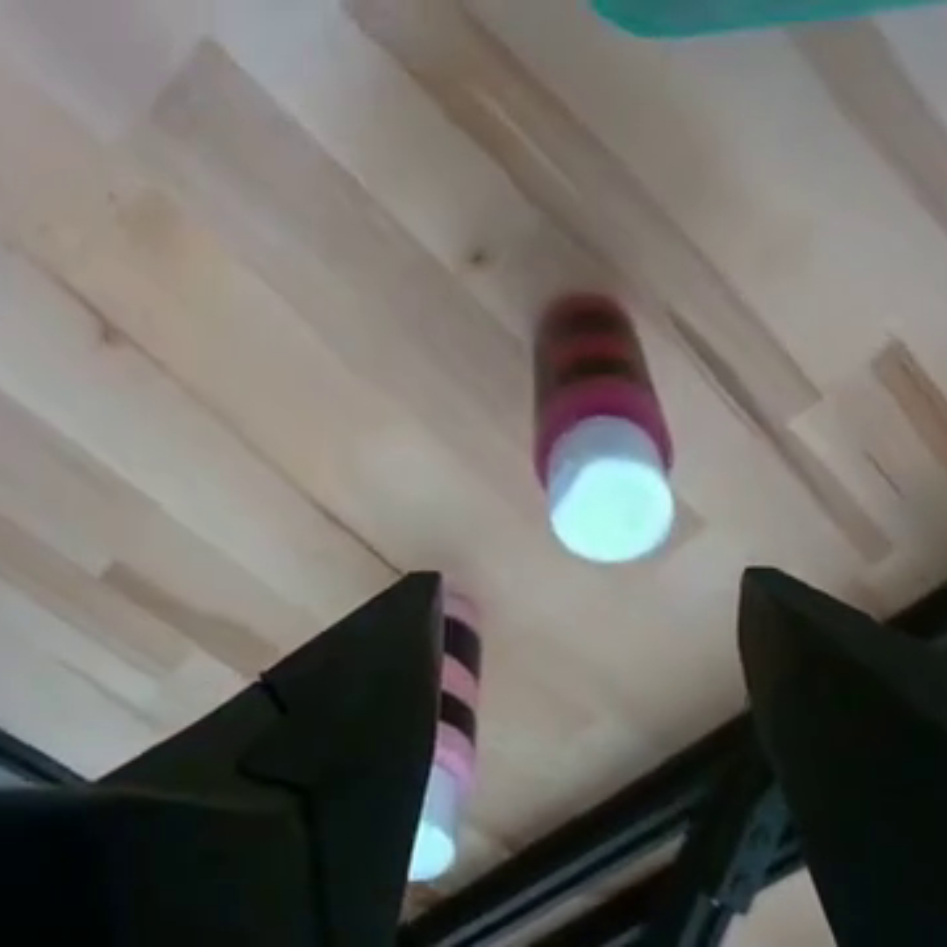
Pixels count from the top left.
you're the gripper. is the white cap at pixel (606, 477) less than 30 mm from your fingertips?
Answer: Nope.
